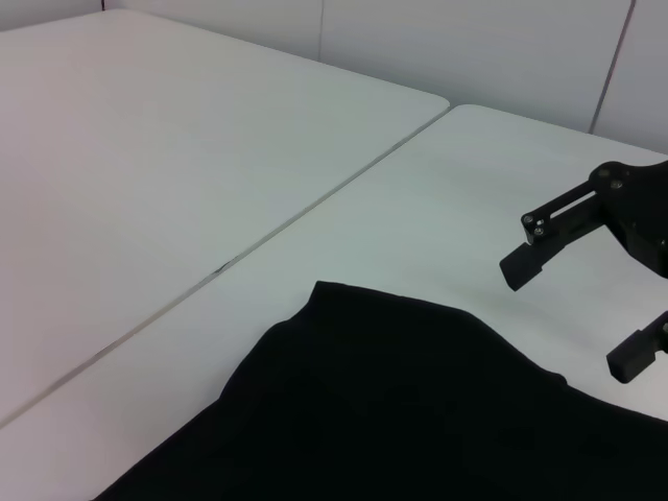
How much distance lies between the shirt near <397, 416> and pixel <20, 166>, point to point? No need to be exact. The distance from the shirt near <397, 416> to pixel <20, 166> is 41cm.
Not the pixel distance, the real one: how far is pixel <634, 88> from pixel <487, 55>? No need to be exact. Measured in 3D, the distance from pixel <634, 88> to pixel <487, 55> is 17cm.
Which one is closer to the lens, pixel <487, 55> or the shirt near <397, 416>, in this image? For pixel <487, 55> versus the shirt near <397, 416>, closer to the camera is the shirt near <397, 416>.
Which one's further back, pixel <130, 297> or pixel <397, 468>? Ranking pixel <130, 297> and pixel <397, 468> by depth, the farther comes out as pixel <130, 297>.
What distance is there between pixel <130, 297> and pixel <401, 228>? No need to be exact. Measured in 3D, the distance from pixel <130, 297> to pixel <401, 228> is 23cm.
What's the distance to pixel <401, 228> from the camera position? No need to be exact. In this image, the depth of pixel <401, 228> is roughly 54cm.
